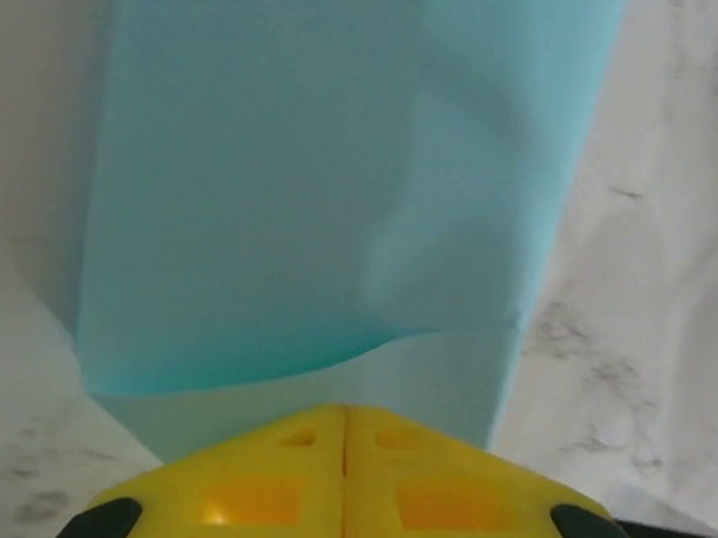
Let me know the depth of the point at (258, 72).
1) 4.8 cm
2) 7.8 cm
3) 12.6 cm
2
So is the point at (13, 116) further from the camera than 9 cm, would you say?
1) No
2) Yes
1
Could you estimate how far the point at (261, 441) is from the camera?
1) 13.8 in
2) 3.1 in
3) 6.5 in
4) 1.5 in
2
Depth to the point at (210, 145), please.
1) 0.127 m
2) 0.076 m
2
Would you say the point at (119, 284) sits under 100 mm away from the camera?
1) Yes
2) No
1
